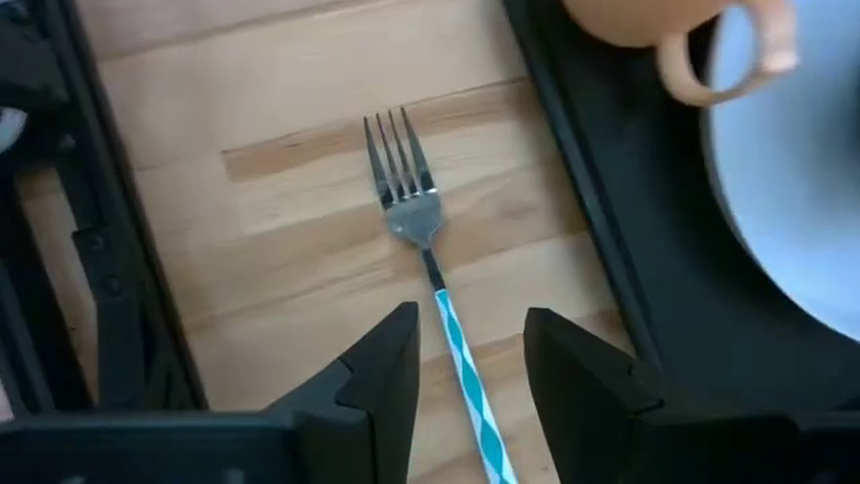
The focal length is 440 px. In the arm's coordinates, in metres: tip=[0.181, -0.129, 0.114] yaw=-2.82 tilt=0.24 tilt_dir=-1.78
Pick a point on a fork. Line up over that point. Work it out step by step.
Fork: at (410, 214)
Where the gripper would land: (425, 251)
Error right in the picture ≈ -0.008 m
Error up in the picture ≈ 0.018 m
Picture right, in the arm's axes = (cos(yaw), sin(yaw)) = (cos(-2.82), sin(-2.82)) = (-0.949, -0.316)
Picture up, in the arm's axes = (-sin(yaw), cos(yaw)) = (0.316, -0.949)
Move = error right · picture right + error up · picture up = -0.008 · (-0.949, -0.316) + 0.018 · (0.316, -0.949) = (0.013, -0.015) m
Target = tip + move = (0.181, -0.129) + (0.013, -0.015) = (0.194, -0.144) m
Length of the move = √(0.013² + (-0.015)²) = 0.01985 m
Lined up to begin with (within 0.02 m)? 0.01985 < 0.02, so yes
